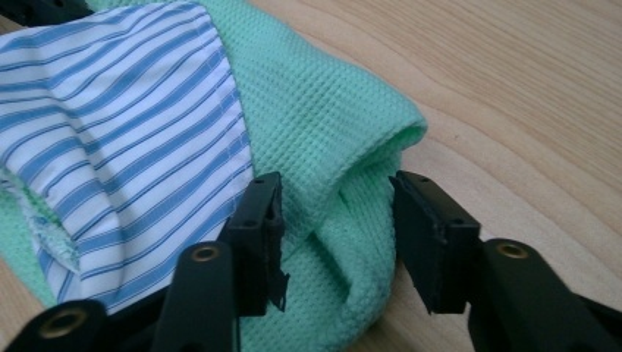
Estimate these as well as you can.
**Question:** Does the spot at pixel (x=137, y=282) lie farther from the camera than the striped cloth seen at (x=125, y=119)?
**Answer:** no

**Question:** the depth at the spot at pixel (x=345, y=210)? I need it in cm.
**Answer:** 9.3 centimetres

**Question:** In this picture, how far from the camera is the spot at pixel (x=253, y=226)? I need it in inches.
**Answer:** 2.7 inches

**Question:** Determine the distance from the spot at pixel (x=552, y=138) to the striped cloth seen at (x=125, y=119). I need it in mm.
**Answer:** 160 millimetres

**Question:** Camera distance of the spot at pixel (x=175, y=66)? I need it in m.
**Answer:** 0.123 metres

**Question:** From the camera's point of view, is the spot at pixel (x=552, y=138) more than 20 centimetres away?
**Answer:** no

